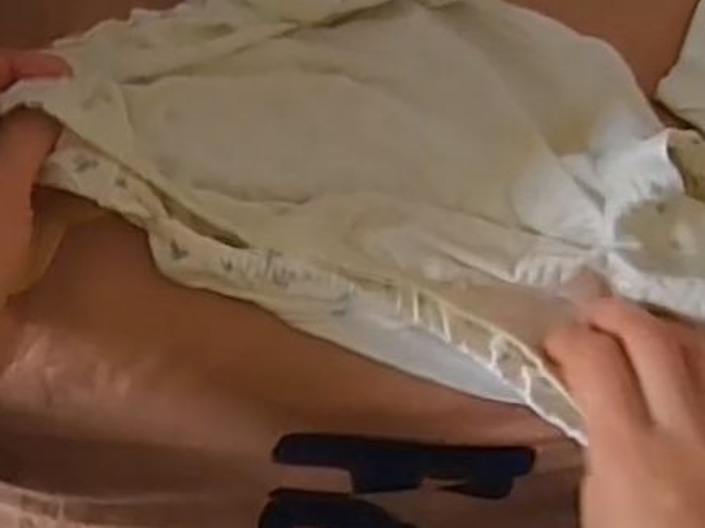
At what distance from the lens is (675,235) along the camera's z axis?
1.341 feet

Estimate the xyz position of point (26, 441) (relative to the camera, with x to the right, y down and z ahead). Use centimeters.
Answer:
(-14.8, 8.0, 43.6)

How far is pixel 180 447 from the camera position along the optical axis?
43.8 cm

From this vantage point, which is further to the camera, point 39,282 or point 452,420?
point 452,420

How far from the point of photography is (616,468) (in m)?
0.356

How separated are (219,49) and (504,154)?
0.420ft

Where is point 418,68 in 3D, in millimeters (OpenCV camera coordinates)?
(28, -84, 418)

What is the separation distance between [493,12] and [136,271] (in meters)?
0.202

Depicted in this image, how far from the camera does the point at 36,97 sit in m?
0.364

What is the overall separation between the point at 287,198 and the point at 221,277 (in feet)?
0.144

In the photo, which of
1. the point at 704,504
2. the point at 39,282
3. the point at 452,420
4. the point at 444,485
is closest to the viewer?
the point at 704,504

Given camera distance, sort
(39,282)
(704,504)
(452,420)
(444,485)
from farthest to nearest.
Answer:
(444,485) > (452,420) > (39,282) > (704,504)

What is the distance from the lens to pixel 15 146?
13.76 inches

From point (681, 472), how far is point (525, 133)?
0.454 ft

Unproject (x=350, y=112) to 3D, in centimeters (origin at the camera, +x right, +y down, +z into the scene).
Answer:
(-0.1, -6.5, 41.2)

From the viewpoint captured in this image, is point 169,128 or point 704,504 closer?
point 704,504

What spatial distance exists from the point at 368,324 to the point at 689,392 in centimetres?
11.6

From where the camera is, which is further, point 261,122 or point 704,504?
point 261,122

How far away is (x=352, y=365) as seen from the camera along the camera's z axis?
1.346 ft

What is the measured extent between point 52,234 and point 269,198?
8.9cm

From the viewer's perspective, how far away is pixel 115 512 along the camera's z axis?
0.541 meters

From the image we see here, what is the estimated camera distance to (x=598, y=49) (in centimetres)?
43.8

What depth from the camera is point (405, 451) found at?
0.456m
